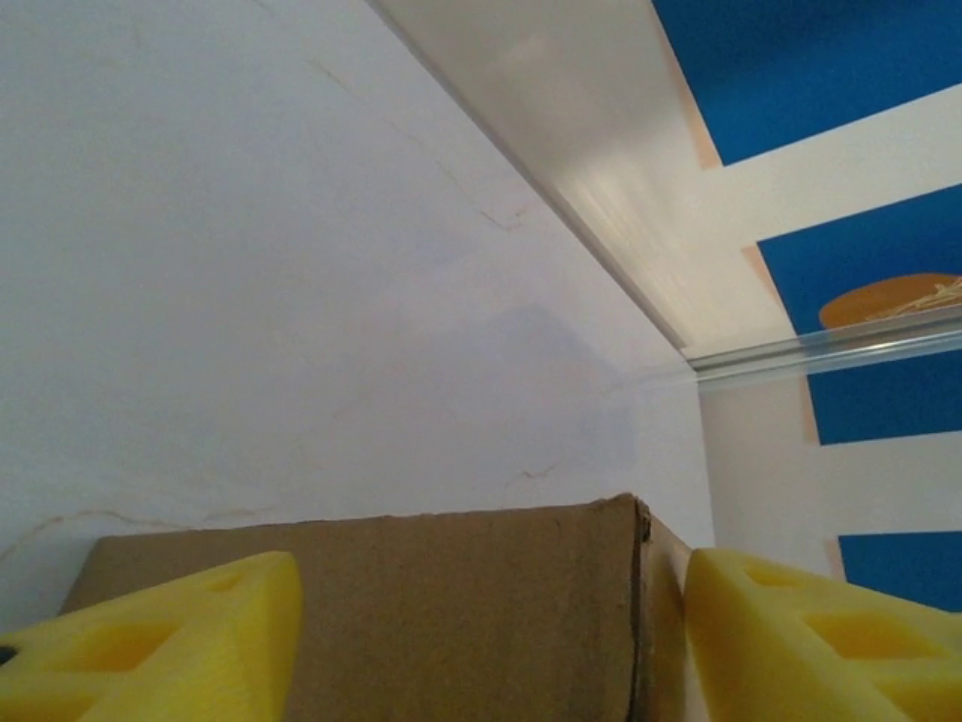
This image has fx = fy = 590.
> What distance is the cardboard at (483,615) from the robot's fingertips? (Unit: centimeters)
About 0.6 cm
